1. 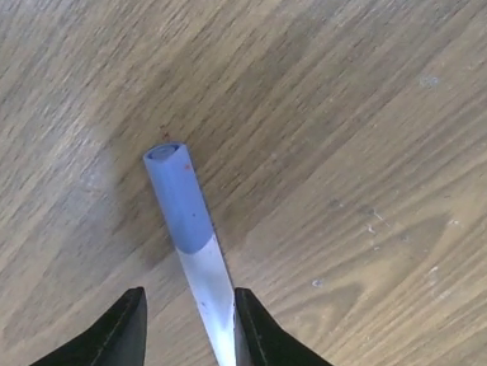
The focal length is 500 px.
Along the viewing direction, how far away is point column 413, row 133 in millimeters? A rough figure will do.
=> That's 146 mm.
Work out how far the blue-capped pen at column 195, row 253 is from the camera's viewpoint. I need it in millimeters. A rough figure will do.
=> Roughly 146 mm from the viewpoint.
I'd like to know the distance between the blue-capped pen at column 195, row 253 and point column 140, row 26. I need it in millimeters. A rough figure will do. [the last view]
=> 64 mm
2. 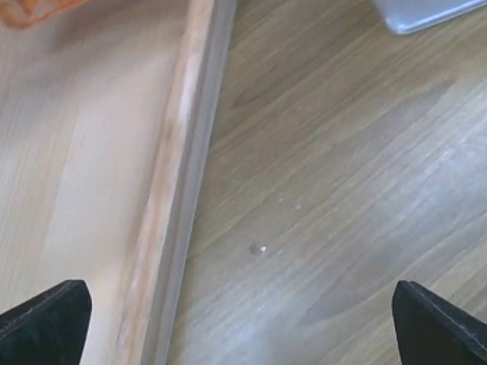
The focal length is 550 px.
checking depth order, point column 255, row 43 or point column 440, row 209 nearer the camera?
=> Point column 440, row 209, by the look of it.
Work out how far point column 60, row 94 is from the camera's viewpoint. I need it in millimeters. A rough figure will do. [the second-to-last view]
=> Depth: 132 mm.
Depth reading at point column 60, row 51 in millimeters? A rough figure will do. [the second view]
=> Roughly 422 mm.
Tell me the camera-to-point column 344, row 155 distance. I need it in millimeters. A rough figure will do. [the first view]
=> Roughly 148 mm.
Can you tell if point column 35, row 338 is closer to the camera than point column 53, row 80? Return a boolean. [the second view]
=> true
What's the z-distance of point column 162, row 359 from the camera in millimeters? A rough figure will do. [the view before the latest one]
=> It's 179 mm away.
